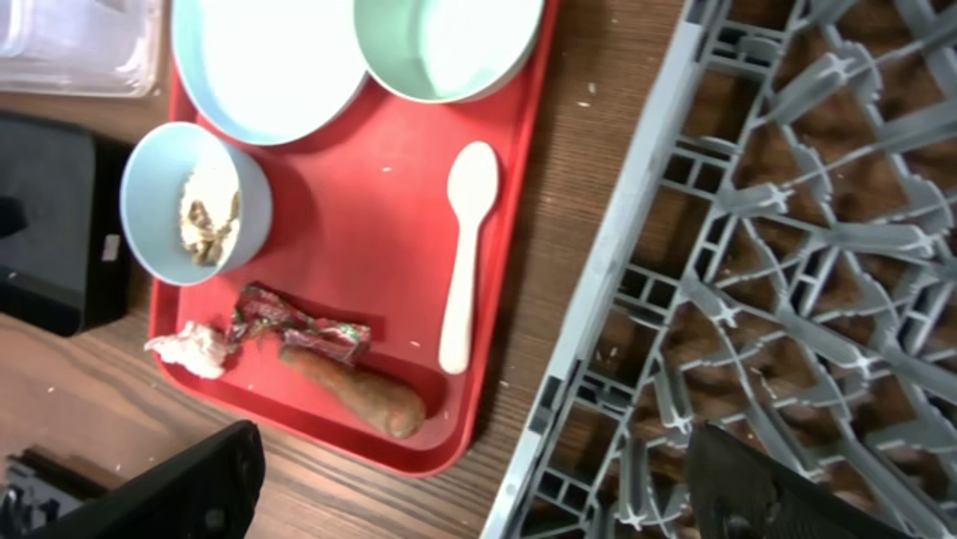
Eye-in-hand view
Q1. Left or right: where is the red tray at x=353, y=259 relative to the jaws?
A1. Left

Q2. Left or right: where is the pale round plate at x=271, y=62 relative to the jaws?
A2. Left

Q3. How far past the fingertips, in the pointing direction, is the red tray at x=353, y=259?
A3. 10.3 in

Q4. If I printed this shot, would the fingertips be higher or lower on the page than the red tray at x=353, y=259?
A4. Lower

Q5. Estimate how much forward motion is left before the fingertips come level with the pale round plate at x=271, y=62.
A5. 13.0 in

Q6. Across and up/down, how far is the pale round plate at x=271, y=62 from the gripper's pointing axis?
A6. 6.2 in left; 2.4 in up

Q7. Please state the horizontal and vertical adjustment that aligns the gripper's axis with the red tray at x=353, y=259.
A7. 3.6 in left; 2.9 in down

